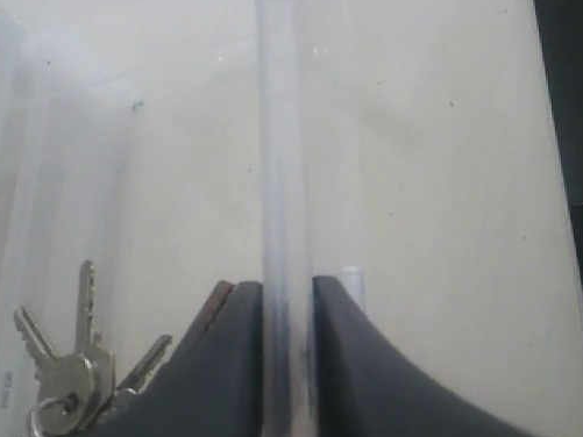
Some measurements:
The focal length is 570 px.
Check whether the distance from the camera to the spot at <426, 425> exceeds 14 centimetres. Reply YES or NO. NO.
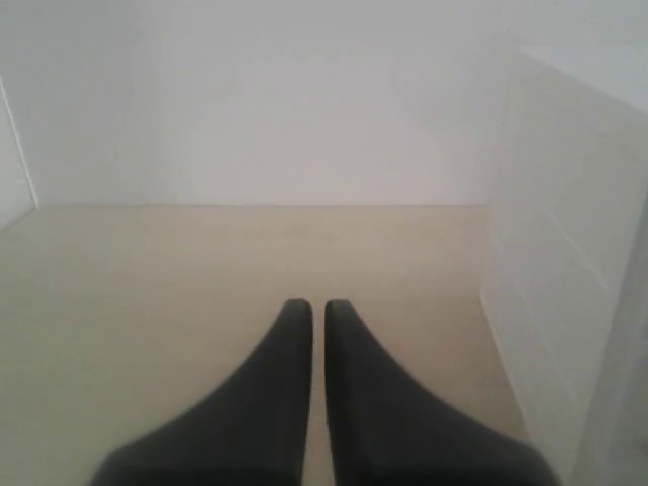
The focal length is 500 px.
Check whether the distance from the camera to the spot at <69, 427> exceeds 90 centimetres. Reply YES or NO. NO.
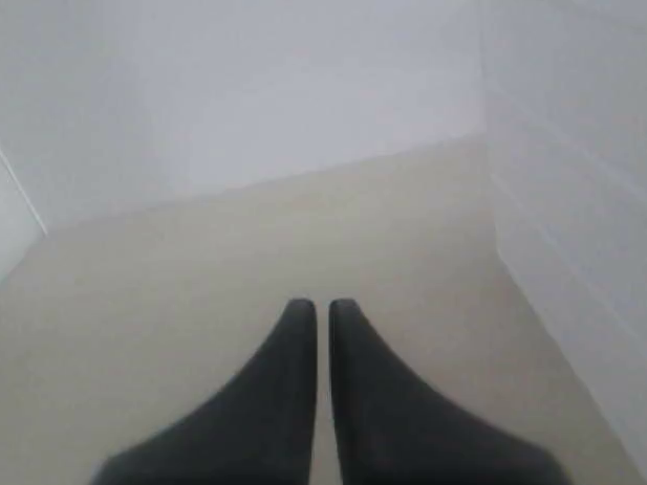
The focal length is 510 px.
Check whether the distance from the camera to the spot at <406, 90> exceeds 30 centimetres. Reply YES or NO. YES.
